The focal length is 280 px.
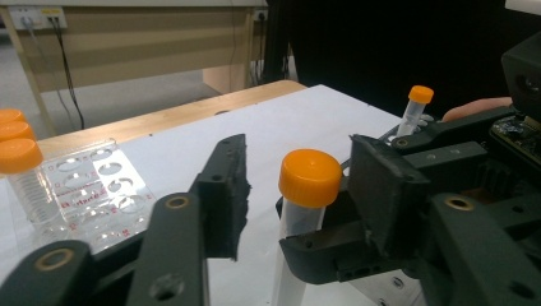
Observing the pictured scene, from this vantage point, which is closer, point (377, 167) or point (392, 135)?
point (377, 167)

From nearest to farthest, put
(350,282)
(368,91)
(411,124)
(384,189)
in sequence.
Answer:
1. (384,189)
2. (350,282)
3. (411,124)
4. (368,91)

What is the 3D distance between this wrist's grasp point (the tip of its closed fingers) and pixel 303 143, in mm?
309

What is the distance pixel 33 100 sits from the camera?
1.836m

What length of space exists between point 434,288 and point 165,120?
1.555 feet

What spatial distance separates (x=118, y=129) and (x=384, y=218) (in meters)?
0.457

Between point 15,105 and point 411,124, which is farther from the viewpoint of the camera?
point 15,105

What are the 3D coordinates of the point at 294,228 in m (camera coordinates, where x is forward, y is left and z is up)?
(0.109, -0.009, -0.030)

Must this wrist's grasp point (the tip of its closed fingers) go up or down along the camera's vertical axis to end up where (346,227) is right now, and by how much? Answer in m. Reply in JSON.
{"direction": "down", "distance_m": 0.026}

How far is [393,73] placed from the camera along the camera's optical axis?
1084 millimetres

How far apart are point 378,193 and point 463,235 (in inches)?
1.04

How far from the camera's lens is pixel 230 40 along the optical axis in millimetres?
1683

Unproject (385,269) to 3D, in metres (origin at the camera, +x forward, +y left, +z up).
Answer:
(0.108, -0.045, -0.046)

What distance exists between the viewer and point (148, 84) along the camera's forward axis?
7.345 ft

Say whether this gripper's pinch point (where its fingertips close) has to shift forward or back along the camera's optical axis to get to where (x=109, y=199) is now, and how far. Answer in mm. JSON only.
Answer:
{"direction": "forward", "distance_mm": 87}

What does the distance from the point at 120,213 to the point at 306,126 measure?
0.330 metres

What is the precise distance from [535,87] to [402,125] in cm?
20.2

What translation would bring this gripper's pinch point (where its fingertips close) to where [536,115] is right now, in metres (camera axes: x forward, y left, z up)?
(0.004, -0.102, 0.018)

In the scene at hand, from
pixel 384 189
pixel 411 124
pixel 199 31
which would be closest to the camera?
pixel 384 189

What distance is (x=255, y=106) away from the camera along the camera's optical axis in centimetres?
50.9

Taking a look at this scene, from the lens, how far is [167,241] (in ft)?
0.186

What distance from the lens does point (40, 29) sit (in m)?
1.122

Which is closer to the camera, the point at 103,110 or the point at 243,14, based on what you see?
the point at 243,14

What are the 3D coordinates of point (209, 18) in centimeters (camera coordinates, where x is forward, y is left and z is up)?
(154.2, 33.5, 75.1)

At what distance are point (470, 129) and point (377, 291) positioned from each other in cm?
14.9

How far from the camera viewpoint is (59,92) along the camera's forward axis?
50.38 inches

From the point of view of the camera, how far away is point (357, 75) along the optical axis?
4.010ft
